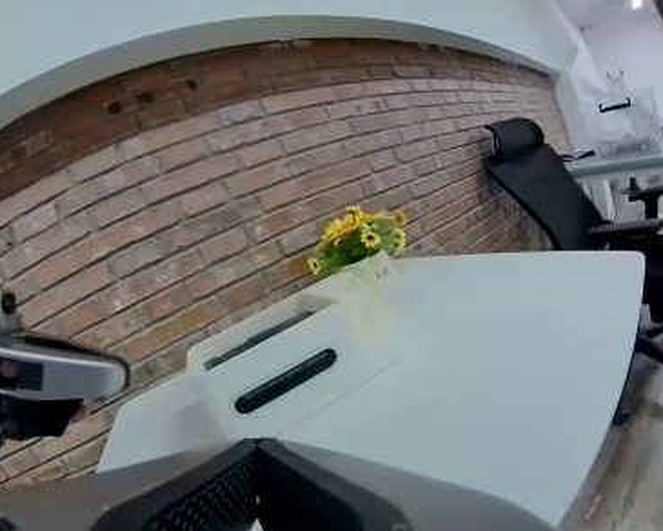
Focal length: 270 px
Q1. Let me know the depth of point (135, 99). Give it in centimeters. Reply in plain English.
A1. The range from the camera to point (135, 99) is 50.1 cm.

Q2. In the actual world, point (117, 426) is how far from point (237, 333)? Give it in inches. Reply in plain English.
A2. distance from point (117, 426) to point (237, 333) is roughly 12.8 in

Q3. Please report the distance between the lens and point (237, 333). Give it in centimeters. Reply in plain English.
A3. In camera coordinates, point (237, 333) has a depth of 33.8 cm.

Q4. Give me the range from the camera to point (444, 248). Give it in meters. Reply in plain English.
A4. Looking through the camera, point (444, 248) is about 0.974 m away.

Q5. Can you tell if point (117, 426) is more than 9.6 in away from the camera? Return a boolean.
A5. true

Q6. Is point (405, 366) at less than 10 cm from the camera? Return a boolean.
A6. false

